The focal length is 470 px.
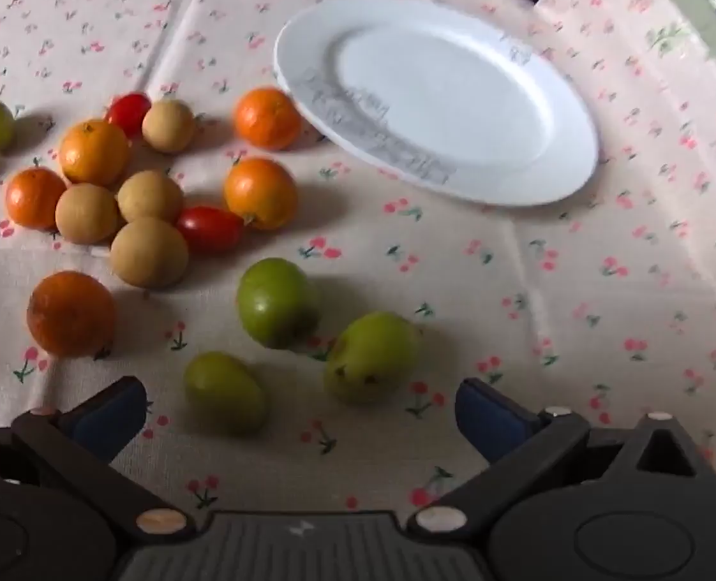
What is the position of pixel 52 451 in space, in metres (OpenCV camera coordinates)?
(-0.052, 0.029, 0.066)

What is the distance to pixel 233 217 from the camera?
18.7 centimetres

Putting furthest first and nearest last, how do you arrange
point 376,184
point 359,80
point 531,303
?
1. point 359,80
2. point 376,184
3. point 531,303

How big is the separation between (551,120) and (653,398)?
0.178 meters

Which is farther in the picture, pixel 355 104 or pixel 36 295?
pixel 355 104

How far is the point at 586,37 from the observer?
334 millimetres

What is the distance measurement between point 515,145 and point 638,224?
0.093 meters

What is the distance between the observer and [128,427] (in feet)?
0.356

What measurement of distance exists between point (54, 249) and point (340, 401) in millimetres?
139

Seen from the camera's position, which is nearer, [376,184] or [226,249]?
[226,249]

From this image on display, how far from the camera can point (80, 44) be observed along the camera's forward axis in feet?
0.825

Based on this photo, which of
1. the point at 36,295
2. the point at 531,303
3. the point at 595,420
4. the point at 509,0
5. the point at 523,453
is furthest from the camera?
the point at 509,0

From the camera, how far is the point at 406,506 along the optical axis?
154 millimetres

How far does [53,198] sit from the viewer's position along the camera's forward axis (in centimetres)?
17.1

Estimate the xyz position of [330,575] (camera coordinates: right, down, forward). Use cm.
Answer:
(-0.2, 3.3, 4.8)

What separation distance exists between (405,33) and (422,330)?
224mm

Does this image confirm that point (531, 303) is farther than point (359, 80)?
No

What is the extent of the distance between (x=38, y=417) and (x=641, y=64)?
396 mm

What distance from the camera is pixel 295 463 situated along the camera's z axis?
6.10 inches

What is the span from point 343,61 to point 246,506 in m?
0.247

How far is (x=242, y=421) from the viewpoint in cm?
14.9

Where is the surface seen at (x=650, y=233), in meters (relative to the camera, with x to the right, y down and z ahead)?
(0.183, -0.033, 0.252)

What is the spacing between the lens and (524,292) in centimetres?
21.0
